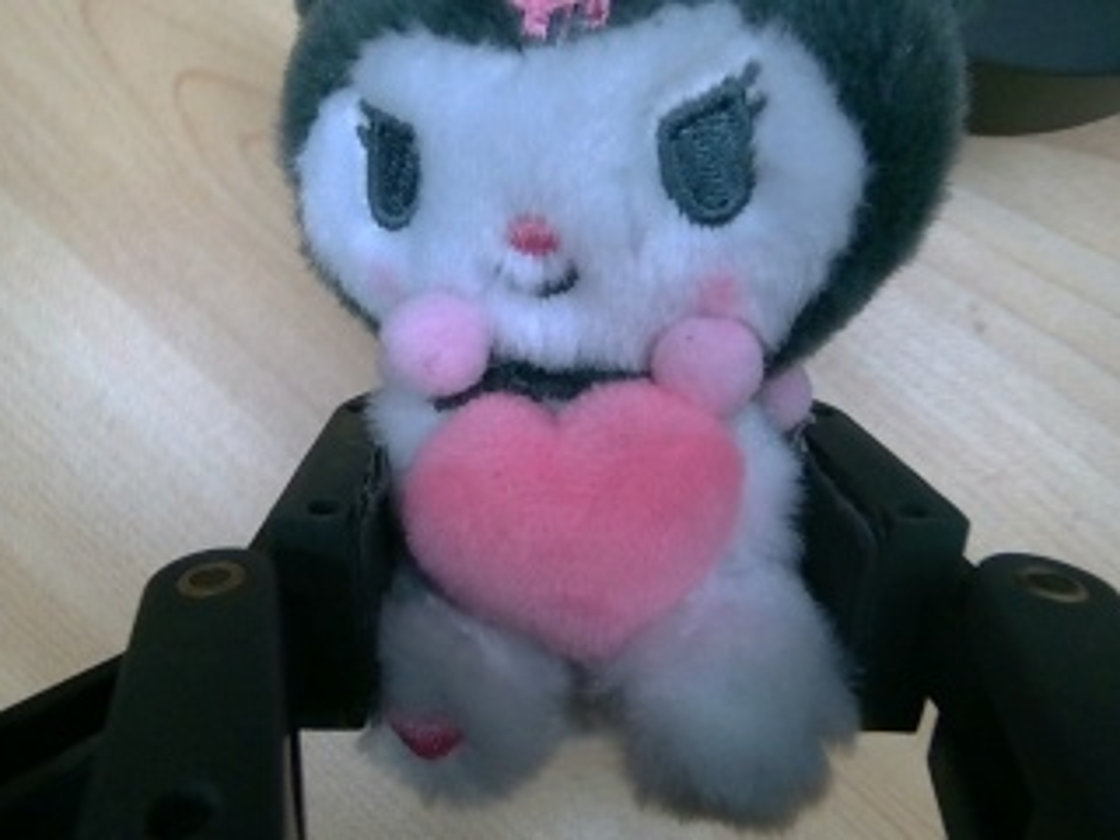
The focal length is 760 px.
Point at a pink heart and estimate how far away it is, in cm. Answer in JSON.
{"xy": [568, 505], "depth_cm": 7.4}
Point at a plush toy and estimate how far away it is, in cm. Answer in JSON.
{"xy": [621, 183], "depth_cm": 7.3}
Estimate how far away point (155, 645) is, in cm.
6.2
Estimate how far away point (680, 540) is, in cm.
7.5
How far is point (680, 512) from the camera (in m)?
0.074
